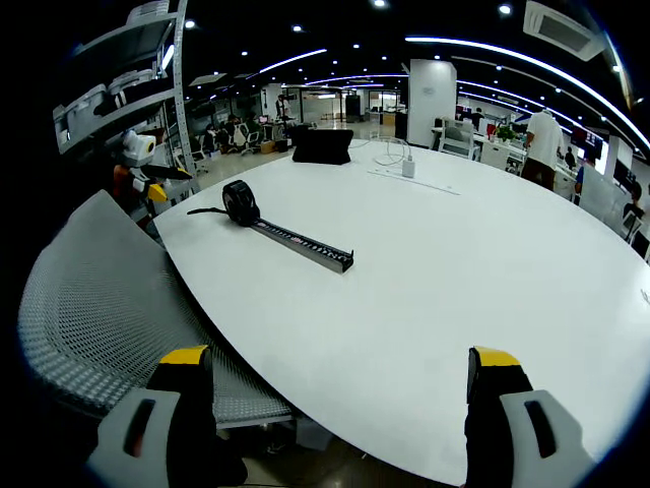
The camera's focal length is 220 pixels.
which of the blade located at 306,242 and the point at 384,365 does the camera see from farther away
It would be the blade located at 306,242.
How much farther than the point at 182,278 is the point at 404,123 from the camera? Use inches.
The point at 404,123 is 186.9 inches farther back.
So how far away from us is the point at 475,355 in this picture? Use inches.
I'd estimate 3.3 inches.
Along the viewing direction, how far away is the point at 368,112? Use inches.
213.0 inches, roughly.
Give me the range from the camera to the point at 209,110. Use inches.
It's about 178.4 inches away.
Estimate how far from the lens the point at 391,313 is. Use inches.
Close to 9.2 inches.
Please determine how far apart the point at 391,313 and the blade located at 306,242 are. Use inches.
The distance is about 6.7 inches.
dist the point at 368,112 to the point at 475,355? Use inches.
Roughly 267.4 inches.
